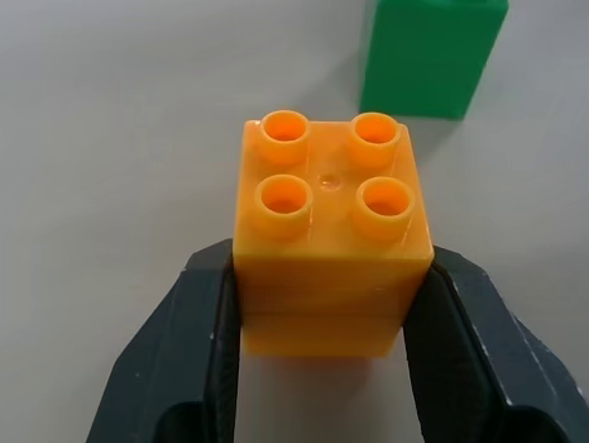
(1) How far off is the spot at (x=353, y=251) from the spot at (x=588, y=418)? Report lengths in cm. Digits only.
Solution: 3.8
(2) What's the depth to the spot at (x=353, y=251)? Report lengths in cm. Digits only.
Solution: 8.0
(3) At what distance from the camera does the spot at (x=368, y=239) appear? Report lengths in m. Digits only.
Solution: 0.081
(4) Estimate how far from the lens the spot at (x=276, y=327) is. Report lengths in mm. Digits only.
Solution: 98
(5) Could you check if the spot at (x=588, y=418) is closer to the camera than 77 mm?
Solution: yes
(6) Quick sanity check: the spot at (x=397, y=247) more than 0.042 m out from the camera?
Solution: yes
